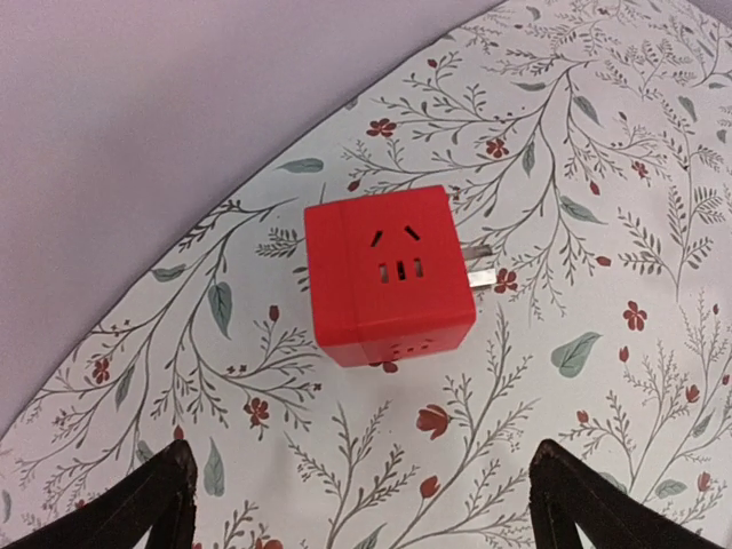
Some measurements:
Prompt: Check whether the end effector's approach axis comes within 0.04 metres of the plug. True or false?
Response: True

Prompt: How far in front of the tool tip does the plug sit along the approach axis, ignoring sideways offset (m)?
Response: ~0.062 metres

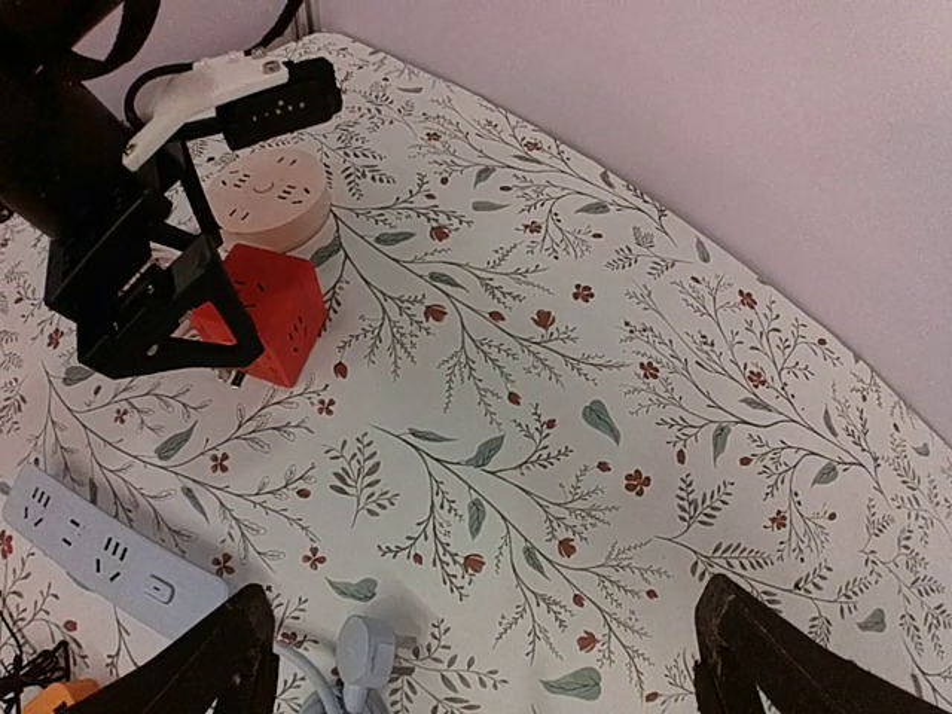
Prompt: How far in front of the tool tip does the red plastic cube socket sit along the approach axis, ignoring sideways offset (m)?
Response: ~0.198 metres

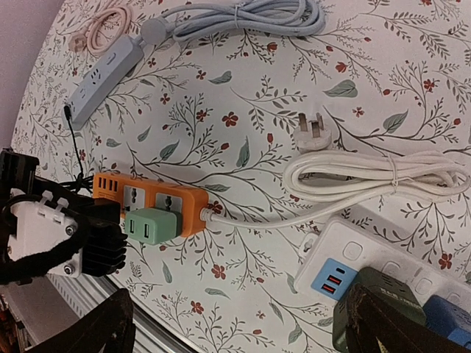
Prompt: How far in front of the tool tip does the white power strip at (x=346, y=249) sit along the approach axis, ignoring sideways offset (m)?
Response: ~0.089 metres

